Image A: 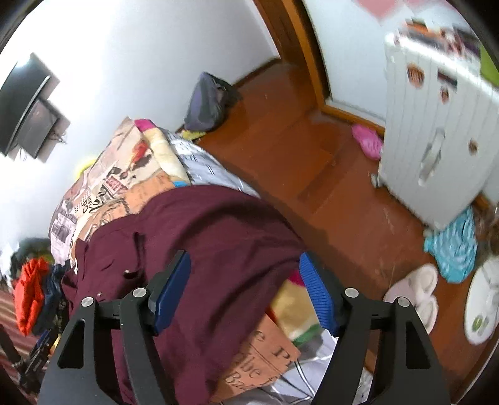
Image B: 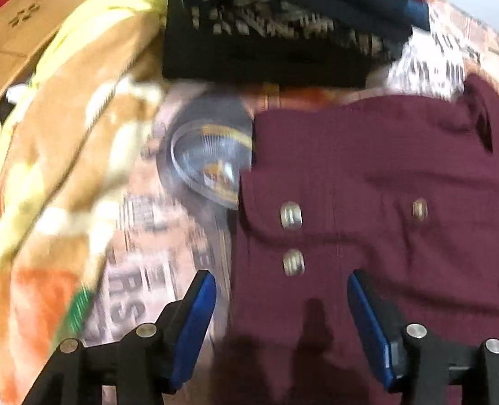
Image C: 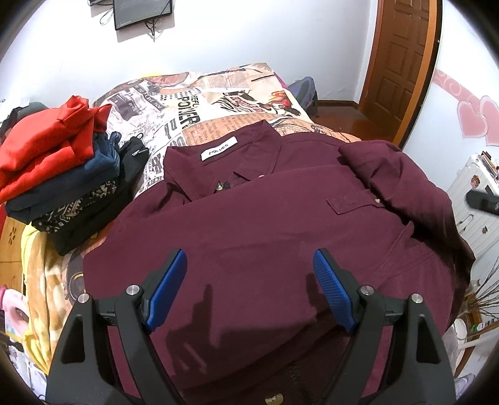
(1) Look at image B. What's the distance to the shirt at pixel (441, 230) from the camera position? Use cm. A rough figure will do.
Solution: Approximately 15 cm.
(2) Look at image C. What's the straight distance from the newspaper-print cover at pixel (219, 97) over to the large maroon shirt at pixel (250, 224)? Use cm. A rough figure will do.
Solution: Close to 55 cm.
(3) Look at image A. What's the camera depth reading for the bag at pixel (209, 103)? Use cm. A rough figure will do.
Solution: Roughly 124 cm.
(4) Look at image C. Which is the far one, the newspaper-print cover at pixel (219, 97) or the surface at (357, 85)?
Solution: The surface at (357, 85), by depth.
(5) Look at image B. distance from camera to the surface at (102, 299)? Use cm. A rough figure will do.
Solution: I'd estimate 18 cm.
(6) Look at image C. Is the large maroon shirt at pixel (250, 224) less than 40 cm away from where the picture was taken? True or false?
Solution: true
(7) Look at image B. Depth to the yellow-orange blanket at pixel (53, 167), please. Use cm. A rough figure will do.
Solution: The camera is 18 cm from the yellow-orange blanket at pixel (53, 167).
